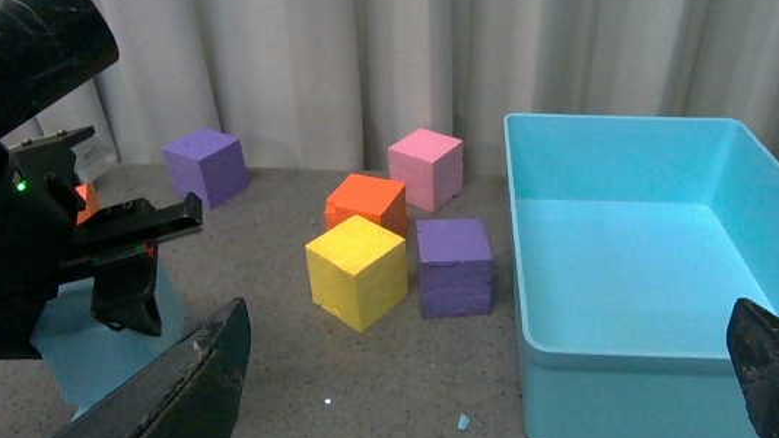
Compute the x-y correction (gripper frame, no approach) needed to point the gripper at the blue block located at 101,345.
0.180 m to the left / 0.154 m down
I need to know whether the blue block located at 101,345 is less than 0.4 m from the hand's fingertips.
Yes
